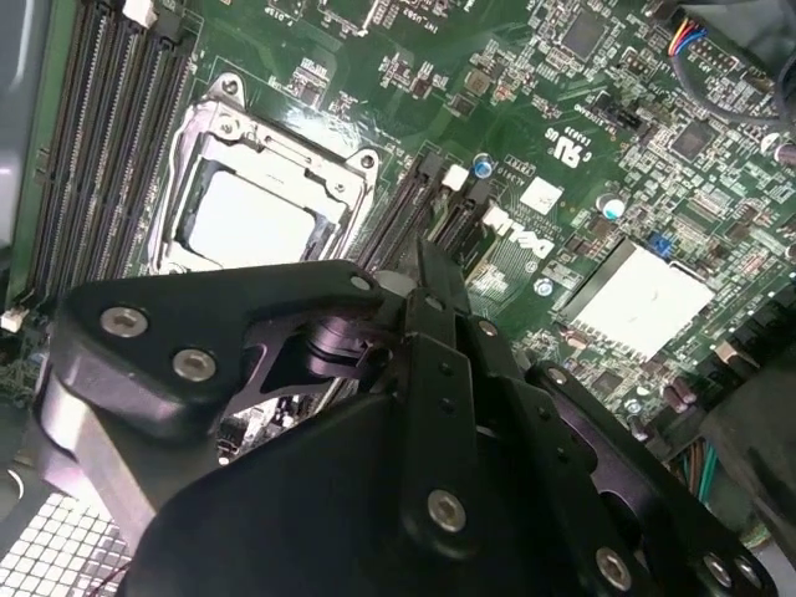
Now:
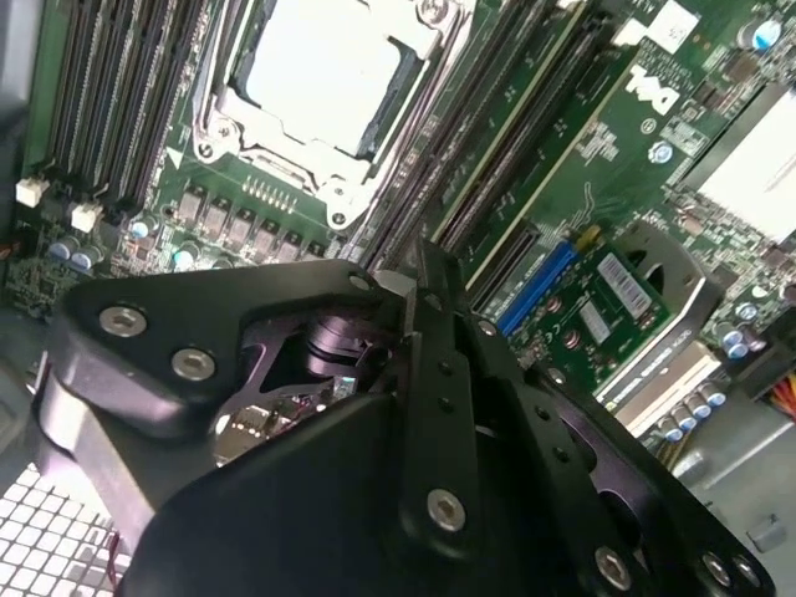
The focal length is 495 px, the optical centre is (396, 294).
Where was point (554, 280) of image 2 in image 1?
hidden
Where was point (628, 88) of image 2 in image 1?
[511, 239]
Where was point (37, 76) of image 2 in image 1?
[19, 227]
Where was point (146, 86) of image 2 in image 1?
[108, 234]
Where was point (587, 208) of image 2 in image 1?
hidden
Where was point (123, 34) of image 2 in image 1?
[88, 197]
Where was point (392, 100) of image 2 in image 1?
[312, 249]
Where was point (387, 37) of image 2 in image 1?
[303, 208]
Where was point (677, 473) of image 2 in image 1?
hidden
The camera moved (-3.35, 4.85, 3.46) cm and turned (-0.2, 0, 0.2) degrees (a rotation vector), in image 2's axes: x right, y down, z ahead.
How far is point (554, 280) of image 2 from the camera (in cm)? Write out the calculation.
Same point in image 1: hidden, so can't triangulate
Estimated depth ≈ 19.8 cm
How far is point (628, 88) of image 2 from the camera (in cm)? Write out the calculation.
Same point in image 1: (511, 239)
Lens distortion: small
Without the rotation = (511, 239) rotated by (0.2, 0, -0.2) degrees = (511, 237)
Shift in y = 237 − 88 = 149 px
Pixels from centre = 237 − 294 = -57 px
Depth = (focal length × move down − pixels from centre × move ahead) ÷ shift = (495 × 4.85 − (-57) × 3.46) ÷ 149 = (2400.75 − (-197.22)) ÷ 149 = 2597.97 ÷ 149 = 17.4 cm
